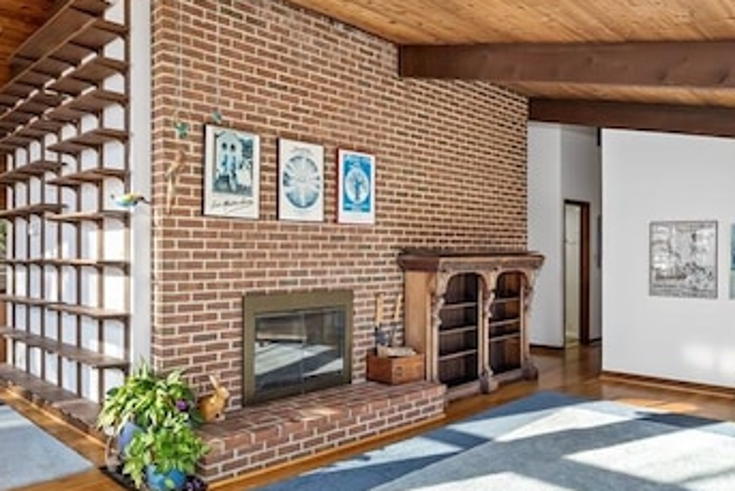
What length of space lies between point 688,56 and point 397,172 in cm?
236

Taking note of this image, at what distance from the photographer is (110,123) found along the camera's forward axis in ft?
14.5

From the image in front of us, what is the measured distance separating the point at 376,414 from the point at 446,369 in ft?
5.35

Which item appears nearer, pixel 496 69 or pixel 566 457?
pixel 566 457

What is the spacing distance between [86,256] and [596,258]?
296 inches

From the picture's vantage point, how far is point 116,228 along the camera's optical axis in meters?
4.33

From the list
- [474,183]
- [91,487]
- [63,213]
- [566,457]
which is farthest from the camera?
[474,183]

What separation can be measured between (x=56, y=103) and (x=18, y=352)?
2.50 meters

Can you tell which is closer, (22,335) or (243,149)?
(243,149)

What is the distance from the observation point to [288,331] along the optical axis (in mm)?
4703

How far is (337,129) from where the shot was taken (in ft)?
16.8

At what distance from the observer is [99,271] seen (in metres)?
4.52

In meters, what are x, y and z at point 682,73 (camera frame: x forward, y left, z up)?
(4.35, -2.07, 1.13)

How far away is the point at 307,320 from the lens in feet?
15.9

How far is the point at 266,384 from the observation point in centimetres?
454

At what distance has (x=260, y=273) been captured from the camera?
4514 millimetres

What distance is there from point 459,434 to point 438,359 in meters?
1.06

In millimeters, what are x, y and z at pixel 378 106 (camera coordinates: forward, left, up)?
(5479, -79, 1184)

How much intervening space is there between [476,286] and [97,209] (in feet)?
11.9

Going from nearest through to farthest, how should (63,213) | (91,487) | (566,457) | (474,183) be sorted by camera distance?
1. (91,487)
2. (566,457)
3. (63,213)
4. (474,183)

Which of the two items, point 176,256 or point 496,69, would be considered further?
point 496,69

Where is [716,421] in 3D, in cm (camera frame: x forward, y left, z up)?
(518, -277, -141)

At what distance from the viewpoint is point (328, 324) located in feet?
16.4
